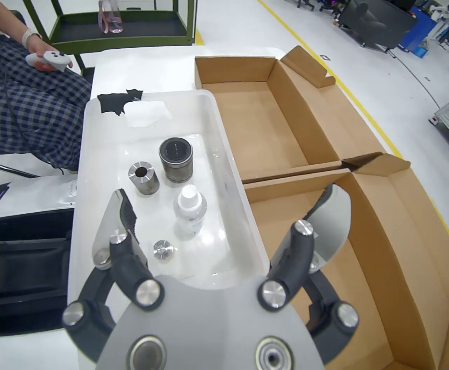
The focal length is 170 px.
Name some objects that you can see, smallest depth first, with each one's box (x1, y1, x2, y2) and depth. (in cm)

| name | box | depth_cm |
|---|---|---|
| small metal cylinder | [153, 240, 174, 261] | 21.8 |
| black tape | [97, 89, 143, 116] | 26.0 |
| small metal cylinder | [159, 137, 193, 183] | 26.3 |
| small metal cylinder | [128, 161, 160, 195] | 27.0 |
| white plastic bin | [69, 90, 269, 301] | 27.4 |
| brown cardboard box | [195, 47, 383, 183] | 42.0 |
| green metal cart | [23, 0, 197, 82] | 74.1 |
| clear plastic bottle | [98, 0, 123, 34] | 77.5 |

